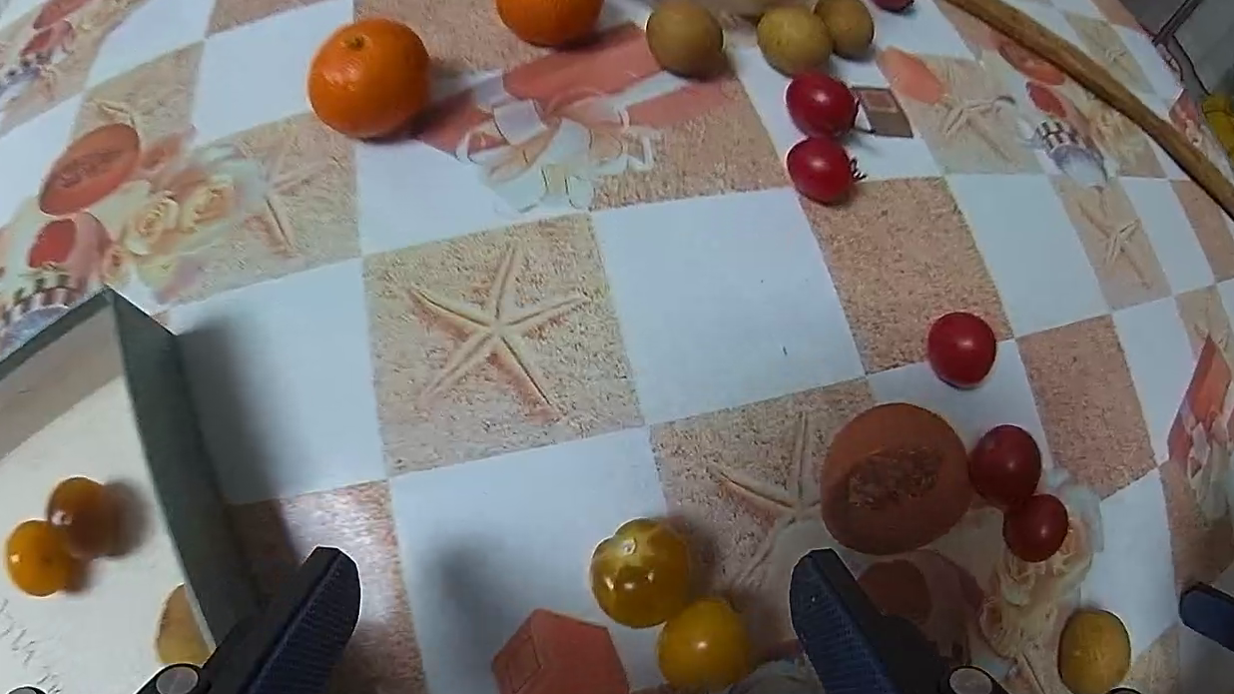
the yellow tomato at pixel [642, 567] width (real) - 2.1 centimetres.
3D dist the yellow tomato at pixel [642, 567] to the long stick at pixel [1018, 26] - 31.8 centimetres.
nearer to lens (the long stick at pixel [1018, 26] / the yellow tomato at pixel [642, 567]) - The yellow tomato.
